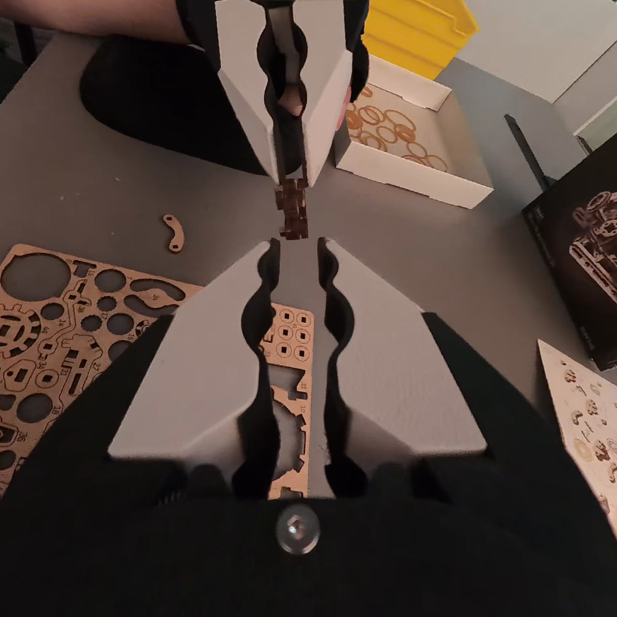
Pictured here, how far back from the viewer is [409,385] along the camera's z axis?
7.8cm

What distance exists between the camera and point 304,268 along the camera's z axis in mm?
277

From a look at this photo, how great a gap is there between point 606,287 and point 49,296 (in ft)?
1.464

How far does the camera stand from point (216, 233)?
0.849 ft

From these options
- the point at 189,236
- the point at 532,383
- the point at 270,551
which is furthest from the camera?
the point at 532,383

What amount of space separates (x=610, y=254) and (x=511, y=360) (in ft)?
0.495

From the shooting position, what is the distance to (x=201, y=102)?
290 mm

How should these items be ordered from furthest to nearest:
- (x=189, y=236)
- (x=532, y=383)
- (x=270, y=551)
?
1. (x=532, y=383)
2. (x=189, y=236)
3. (x=270, y=551)

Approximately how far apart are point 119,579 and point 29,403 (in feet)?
0.546

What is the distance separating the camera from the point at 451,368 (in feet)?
0.267

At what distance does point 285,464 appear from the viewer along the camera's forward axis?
0.210 meters

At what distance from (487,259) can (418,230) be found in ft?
0.270

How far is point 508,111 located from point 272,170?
0.616 meters

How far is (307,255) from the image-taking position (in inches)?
11.16

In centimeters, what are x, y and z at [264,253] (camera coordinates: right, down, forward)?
(-1.5, -1.9, 11.9)

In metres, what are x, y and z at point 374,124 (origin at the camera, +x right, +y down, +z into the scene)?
(0.076, -0.216, 0.408)

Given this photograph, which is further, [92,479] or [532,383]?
[532,383]

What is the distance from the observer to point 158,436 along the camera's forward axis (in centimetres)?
6.8

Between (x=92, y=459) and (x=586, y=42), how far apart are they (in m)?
3.765

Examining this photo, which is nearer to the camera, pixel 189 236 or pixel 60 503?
pixel 60 503

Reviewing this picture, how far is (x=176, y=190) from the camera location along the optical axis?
0.861 ft

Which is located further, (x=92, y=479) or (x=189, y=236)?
(x=189, y=236)

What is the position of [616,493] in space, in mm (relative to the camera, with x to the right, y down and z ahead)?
(213, 125, 272)
